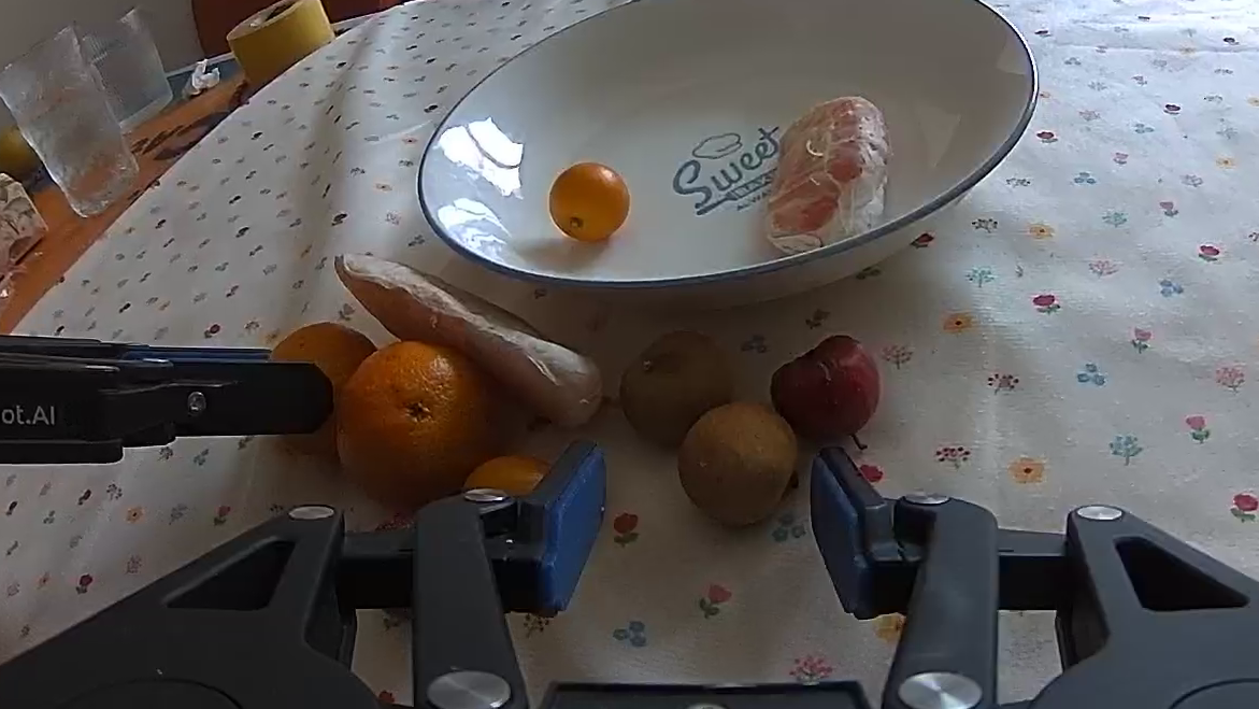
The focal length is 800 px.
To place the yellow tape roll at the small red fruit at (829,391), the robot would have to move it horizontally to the right in the image.
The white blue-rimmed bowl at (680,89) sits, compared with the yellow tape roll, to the right in the photo.
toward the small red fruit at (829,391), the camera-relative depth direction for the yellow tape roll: closer
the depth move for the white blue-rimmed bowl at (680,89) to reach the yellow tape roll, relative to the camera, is farther
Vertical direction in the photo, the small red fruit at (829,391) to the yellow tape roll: up.
